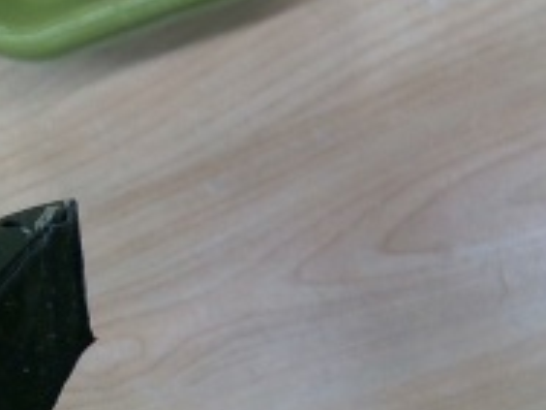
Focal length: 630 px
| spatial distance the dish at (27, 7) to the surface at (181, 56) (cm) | 4.3 |
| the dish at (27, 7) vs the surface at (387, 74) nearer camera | dish at (27, 7) |
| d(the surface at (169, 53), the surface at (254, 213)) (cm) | 5.1 |
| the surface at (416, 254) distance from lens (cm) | 19.0 |
